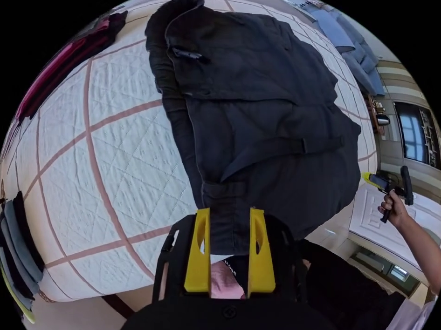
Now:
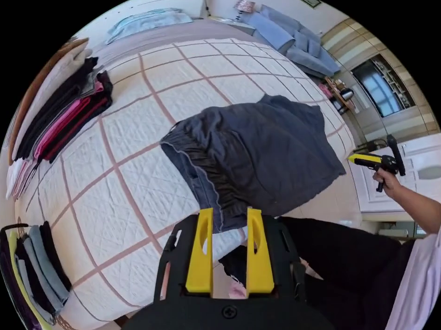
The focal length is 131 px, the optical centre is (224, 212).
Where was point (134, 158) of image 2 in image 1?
[113, 121]
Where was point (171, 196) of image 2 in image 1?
[156, 193]
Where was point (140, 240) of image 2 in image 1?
[111, 241]
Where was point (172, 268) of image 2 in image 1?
on the gripper
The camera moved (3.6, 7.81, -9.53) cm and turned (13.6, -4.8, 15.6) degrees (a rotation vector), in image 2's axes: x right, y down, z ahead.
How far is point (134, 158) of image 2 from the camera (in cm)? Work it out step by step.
In image 1: (113, 121)
Lens distortion: too large to triangulate
Depth ~ 26.3 cm
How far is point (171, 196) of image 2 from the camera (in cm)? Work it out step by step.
In image 1: (156, 193)
Lens distortion: too large to triangulate
Depth ~ 28.7 cm
